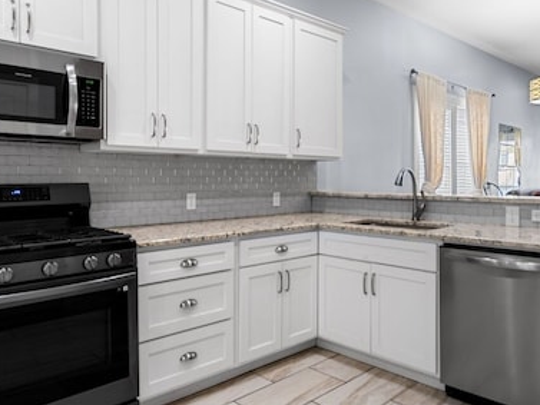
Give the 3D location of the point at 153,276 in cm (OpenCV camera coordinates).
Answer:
(-56, 36, 247)

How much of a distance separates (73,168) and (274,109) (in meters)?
1.33

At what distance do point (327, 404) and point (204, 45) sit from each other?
7.06 ft

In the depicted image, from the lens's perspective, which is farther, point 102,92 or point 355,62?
point 355,62

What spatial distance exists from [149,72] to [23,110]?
2.27 feet

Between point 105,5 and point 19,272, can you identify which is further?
point 105,5

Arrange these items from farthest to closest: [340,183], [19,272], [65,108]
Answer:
[340,183] → [65,108] → [19,272]

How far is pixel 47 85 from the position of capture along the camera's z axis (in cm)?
235

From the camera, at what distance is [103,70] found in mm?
2507

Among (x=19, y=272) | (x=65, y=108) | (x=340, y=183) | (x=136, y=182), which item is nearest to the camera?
(x=19, y=272)

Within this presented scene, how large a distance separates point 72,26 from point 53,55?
187 mm

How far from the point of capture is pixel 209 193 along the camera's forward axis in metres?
3.42

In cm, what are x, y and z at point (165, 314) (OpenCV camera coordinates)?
(-52, 55, 253)

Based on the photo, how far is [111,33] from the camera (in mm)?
2562

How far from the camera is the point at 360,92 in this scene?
4560 mm

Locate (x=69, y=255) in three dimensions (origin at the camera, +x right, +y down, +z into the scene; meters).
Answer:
(-0.83, 0.22, 2.12)

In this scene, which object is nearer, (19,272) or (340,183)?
(19,272)

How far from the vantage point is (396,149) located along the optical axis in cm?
504

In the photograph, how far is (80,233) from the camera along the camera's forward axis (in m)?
2.37

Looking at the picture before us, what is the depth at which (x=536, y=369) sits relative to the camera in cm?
225

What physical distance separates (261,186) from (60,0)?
6.15 feet

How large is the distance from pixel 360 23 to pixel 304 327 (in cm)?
293

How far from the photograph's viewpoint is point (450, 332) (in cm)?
257
